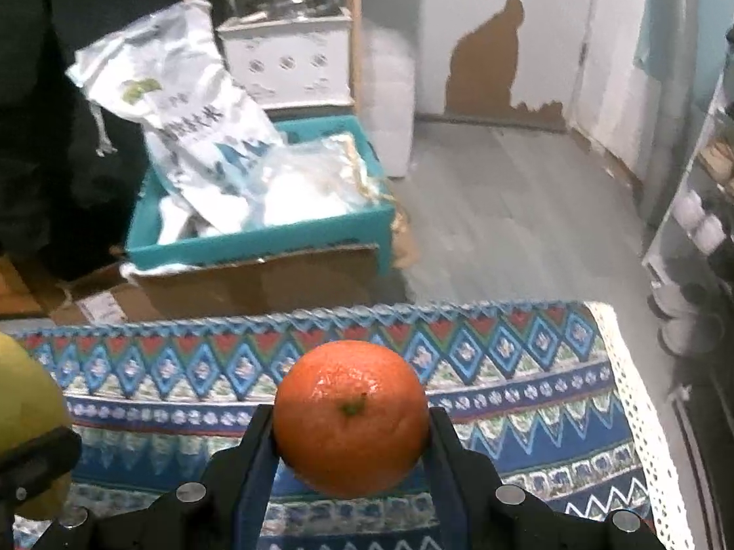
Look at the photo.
Operator: For this image, determine the depth of the orange at [350, 417].
Robot: 0.097 m
Operator: For this image, determine the depth of the white basket at [288, 62].
Robot: 0.581 m
Operator: the orange at [350, 417], width
Robot: 0.041 m
